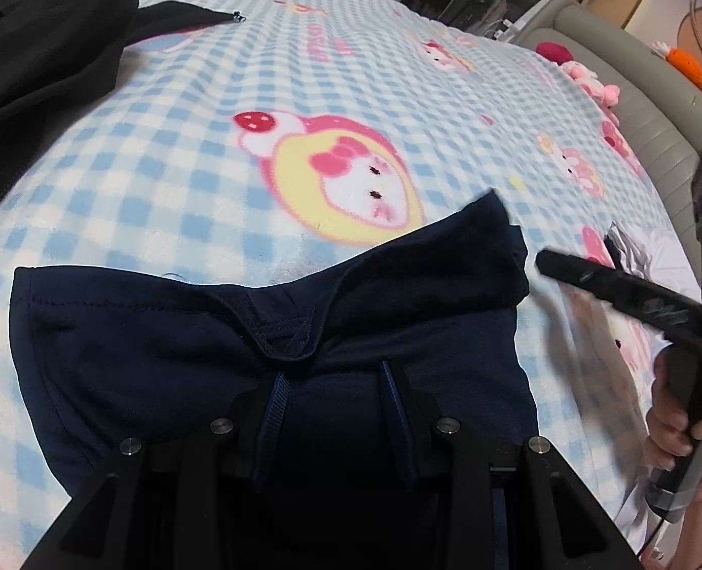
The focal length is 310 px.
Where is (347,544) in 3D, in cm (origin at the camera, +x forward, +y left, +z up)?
(8.0, -0.1, -8.9)

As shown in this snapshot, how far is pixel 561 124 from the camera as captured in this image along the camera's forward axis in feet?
1.598

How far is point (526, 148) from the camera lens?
36.6 centimetres

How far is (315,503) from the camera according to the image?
0.278 feet

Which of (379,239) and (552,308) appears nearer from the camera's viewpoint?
(379,239)

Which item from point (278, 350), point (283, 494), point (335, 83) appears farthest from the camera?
point (335, 83)

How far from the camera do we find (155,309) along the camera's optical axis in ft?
0.297

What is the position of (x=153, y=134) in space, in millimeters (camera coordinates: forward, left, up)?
(134, 109, 85)

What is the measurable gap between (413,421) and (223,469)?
52 mm

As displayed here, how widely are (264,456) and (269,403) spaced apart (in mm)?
18

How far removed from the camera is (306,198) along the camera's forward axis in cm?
15.0

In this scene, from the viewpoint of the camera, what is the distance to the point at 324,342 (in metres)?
0.113

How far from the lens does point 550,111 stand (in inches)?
19.94

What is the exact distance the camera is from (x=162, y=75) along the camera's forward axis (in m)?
0.174

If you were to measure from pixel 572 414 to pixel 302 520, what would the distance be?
16.8cm

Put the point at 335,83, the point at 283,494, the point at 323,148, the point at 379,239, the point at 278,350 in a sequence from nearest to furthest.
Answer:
the point at 283,494 < the point at 278,350 < the point at 379,239 < the point at 323,148 < the point at 335,83

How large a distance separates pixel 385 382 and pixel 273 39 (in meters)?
0.398

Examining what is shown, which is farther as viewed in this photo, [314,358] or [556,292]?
[556,292]

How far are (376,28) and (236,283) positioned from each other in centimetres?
61.8

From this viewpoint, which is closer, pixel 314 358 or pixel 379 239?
pixel 314 358

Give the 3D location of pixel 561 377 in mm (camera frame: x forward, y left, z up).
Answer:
(157, -133, -57)

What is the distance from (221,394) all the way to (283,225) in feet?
0.255

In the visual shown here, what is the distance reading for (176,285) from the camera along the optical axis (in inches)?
3.77
